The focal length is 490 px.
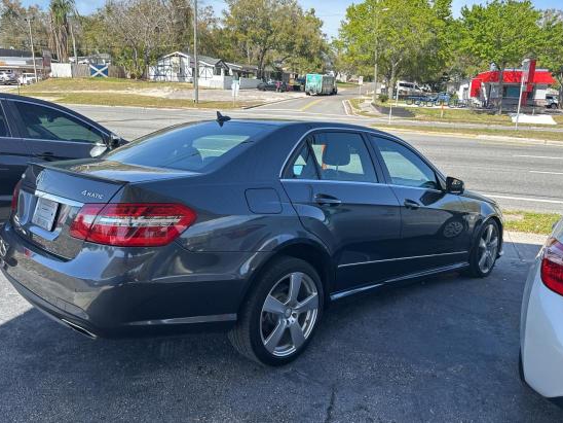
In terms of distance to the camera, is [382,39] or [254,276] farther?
[382,39]

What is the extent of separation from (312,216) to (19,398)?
2.00 meters

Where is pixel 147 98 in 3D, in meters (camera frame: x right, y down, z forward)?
(-10.74, -9.06, 39.32)

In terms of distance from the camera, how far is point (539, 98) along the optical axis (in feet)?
174

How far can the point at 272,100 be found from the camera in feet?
154

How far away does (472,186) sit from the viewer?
33.4 feet

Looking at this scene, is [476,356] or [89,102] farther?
[89,102]

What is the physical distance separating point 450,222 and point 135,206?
2999mm

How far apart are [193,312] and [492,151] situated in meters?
16.3

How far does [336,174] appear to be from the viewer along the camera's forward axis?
358 centimetres

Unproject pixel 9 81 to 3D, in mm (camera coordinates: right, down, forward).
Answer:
(-39689, -18911, 71971)

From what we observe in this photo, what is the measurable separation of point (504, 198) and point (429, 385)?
7.21 meters

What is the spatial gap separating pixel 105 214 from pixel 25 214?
972mm

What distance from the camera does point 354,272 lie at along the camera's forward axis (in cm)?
364

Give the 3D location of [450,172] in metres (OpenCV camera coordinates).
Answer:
(4.11, -0.95, 11.82)

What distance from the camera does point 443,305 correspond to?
431 centimetres

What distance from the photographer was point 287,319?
3170 mm

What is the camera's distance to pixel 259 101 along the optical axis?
142 feet

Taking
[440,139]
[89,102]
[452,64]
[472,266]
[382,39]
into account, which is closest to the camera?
[472,266]

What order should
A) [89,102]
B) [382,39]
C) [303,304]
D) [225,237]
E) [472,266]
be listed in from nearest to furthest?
1. [225,237]
2. [303,304]
3. [472,266]
4. [89,102]
5. [382,39]

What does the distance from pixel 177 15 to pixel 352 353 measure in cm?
7658

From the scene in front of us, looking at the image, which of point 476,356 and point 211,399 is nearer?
point 211,399

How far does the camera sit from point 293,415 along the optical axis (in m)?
2.72
